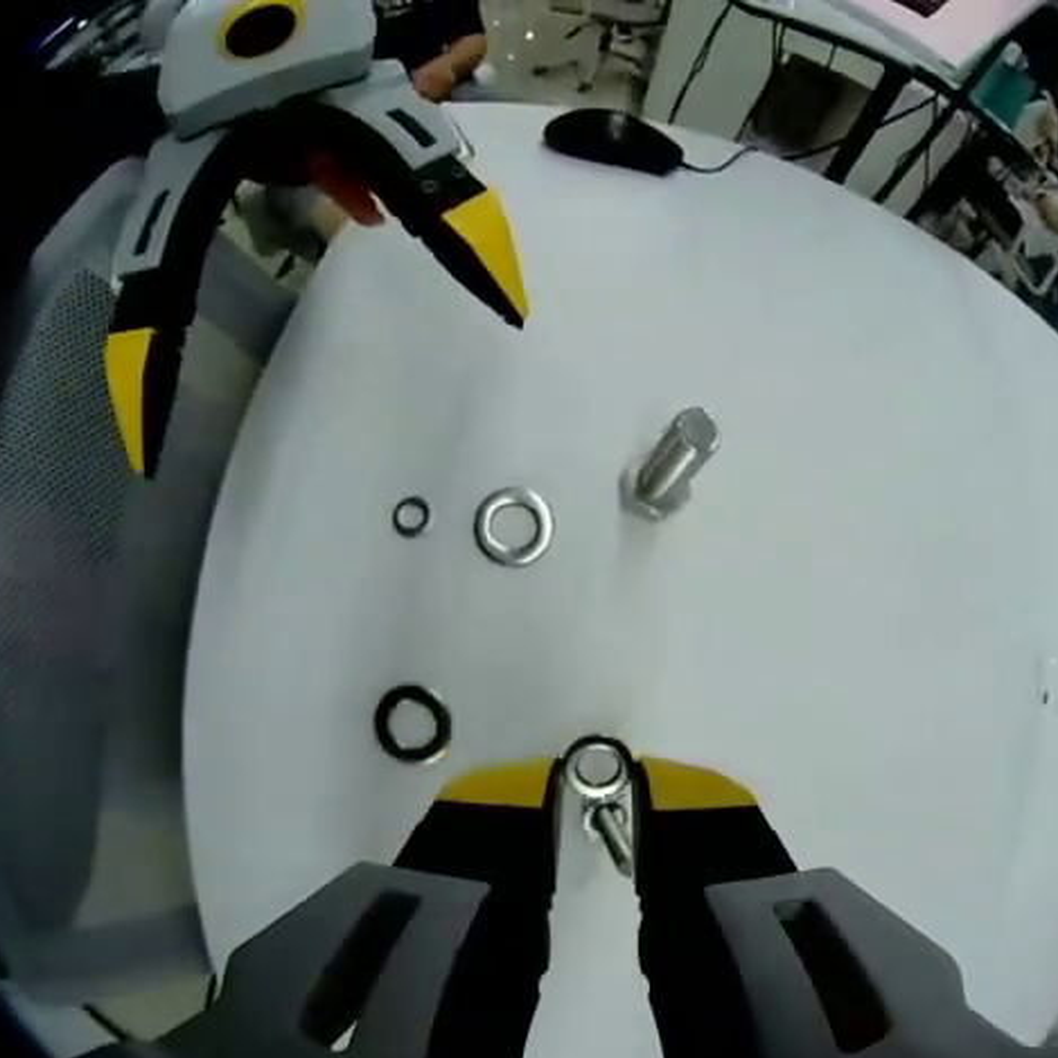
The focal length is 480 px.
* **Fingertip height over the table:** 0.075 m.
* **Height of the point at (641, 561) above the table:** 0.000 m.
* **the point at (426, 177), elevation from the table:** 0.112 m.
